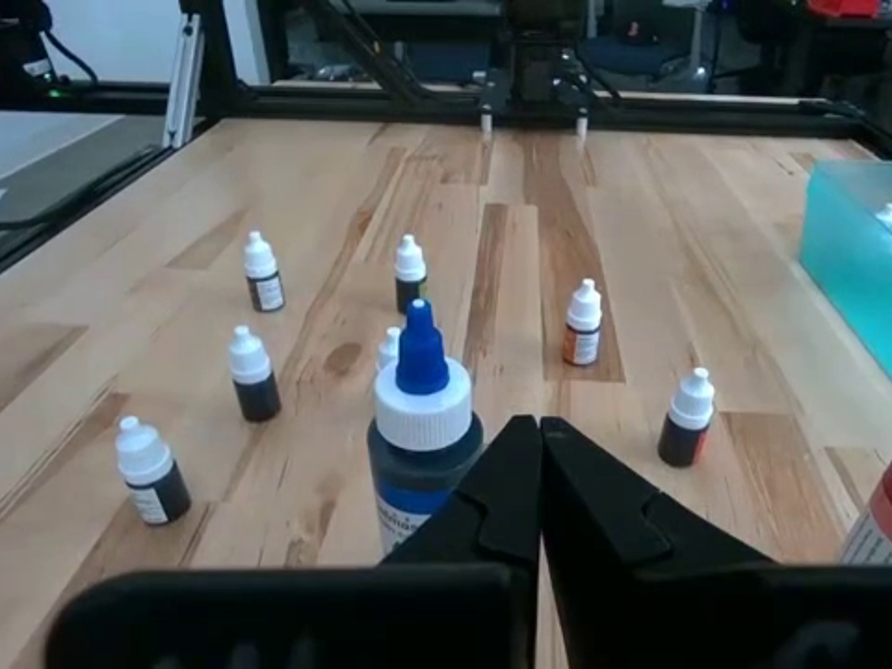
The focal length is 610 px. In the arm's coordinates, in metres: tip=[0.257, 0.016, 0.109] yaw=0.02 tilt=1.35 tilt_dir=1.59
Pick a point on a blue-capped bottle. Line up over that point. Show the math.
Blue-capped bottle: pixel (424, 430)
Where the gripper would land: below the image
Gap right in the image ≈ -0.028 m
Gap up in the image ≈ 0.043 m
Image right, in the arm's axes = (cos(yaw), sin(yaw)) = (cos(0.02), sin(0.02)) = (1.000, 0.020)
Image up, in the arm's axes = (-sin(yaw), cos(yaw)) = (-0.020, 1.000)
Move = gap right × image right + gap up × image up = -0.028 × (1.000, 0.020) + 0.043 × (-0.020, 1.000) = (-0.029, 0.042) m
New position = tip + move = (0.257, 0.016) + (-0.029, 0.042) = (0.228, 0.058) m
Distance to move = √((-0.029)² + 0.042²) = 0.051 m
Already lined up (within 0.02 m)? 0.051 ≥ 0.02, so no
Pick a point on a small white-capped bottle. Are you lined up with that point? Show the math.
Small white-capped bottle: pixel (584, 314)
Where the gripper would land: below the image
Gap right in the image ≈ 0.039 m
Gap up in the image ≈ 0.190 m
Image right, in the arm's axes = (cos(yaw), sin(yaw)) = (cos(0.02), sin(0.02)) = (1.000, 0.020)
Image up, in the arm's axes = (-sin(yaw), cos(yaw)) = (-0.020, 1.000)
Move = gap right × image right + gap up × image up = 0.039 × (1.000, 0.020) + 0.190 × (-0.020, 1.000) = (0.035, 0.191) m
New position = tip + move = (0.257, 0.016) + (0.035, 0.191) = (0.292, 0.207) m
Distance to move = √(0.035² + 0.191²) = 0.194 m
Lined up (within 0.02 m)? 0.194 ≥ 0.02, so no
